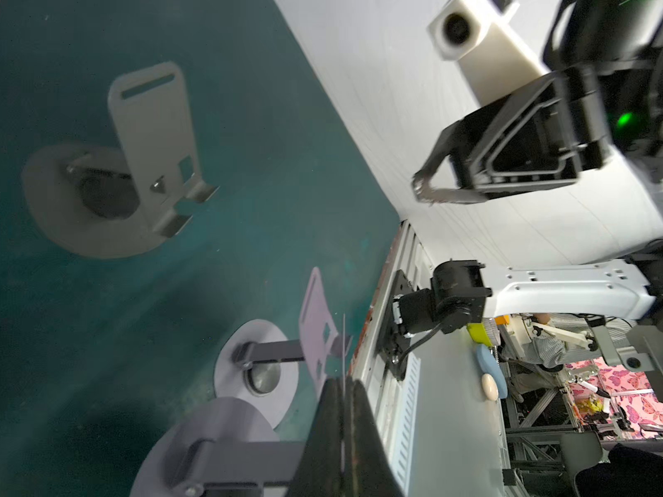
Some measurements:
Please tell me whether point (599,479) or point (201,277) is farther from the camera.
Point (599,479).
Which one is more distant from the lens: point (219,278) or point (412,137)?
Point (412,137).
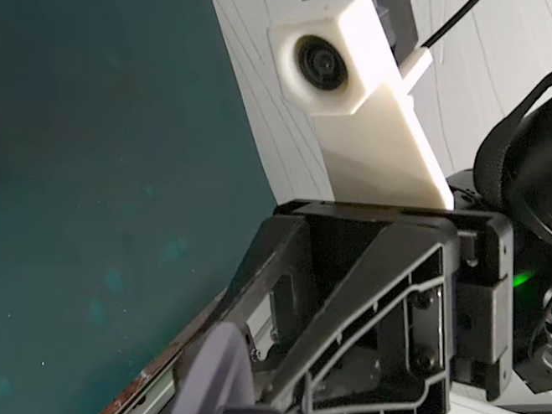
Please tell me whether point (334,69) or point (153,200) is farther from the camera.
Point (153,200).
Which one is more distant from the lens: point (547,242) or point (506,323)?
Point (547,242).
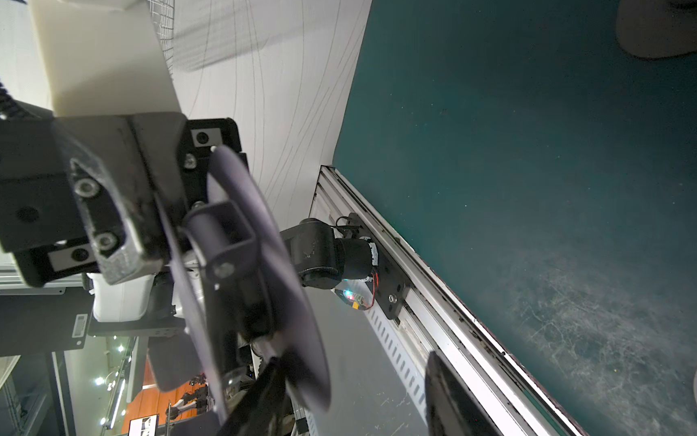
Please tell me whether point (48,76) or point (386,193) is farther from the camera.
Point (386,193).
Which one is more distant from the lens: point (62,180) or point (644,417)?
Point (644,417).
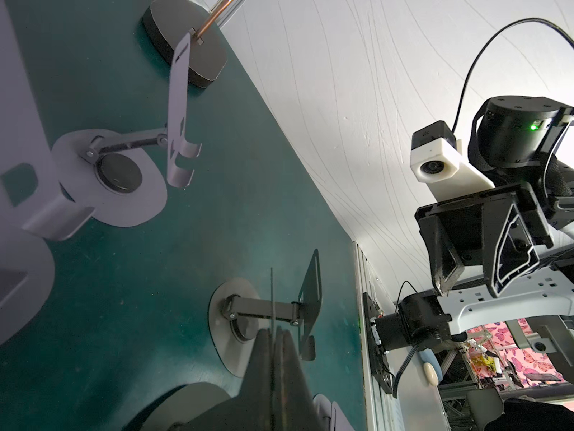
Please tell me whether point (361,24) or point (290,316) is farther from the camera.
Point (361,24).
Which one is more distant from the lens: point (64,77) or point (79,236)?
Point (64,77).
